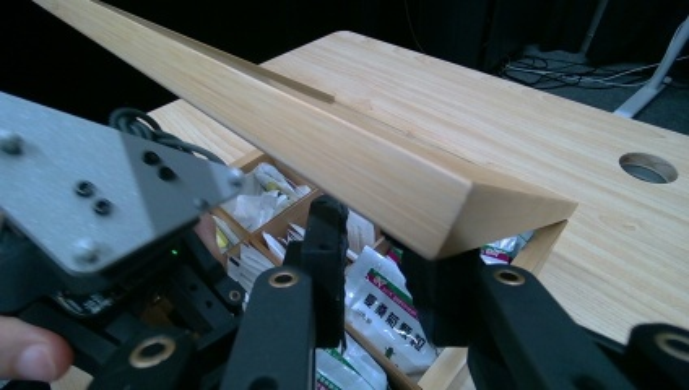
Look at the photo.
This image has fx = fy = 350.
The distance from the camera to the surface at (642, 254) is twenty-nine centimetres.
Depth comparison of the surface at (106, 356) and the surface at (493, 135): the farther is the surface at (493, 135).
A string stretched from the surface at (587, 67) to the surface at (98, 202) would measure two hundred forty-four centimetres.
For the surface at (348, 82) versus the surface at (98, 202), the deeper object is the surface at (348, 82).
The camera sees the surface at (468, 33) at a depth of one hundred sixty-two centimetres.
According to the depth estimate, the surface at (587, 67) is one hundred ninety-five centimetres from the camera.
